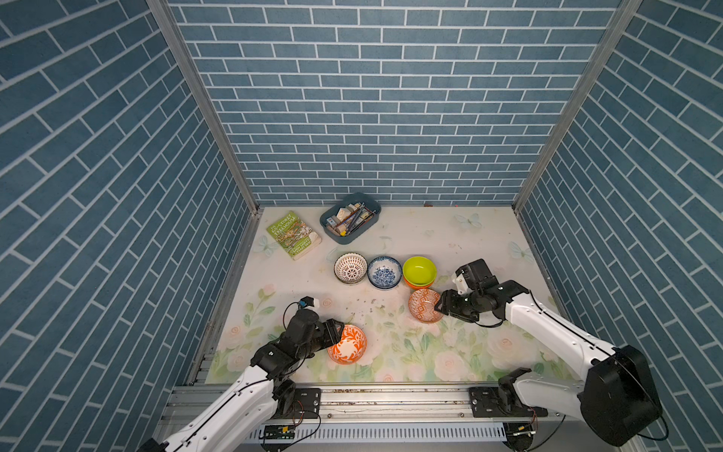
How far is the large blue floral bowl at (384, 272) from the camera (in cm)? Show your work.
Endpoints: (366, 272), (402, 272)
Physical span ≈ 12.4 cm
Apparent span = 402 - 366 = 36 px
Focal length ≈ 280 px
Distance = focal length × physical span / apparent span = 280 × 12.4 / 36 = 96.4 cm
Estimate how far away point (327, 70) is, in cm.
83.7
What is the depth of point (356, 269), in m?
0.991
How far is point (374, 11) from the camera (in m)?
0.724
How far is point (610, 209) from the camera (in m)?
0.781
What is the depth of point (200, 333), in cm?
90.0
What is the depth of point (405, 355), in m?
0.837
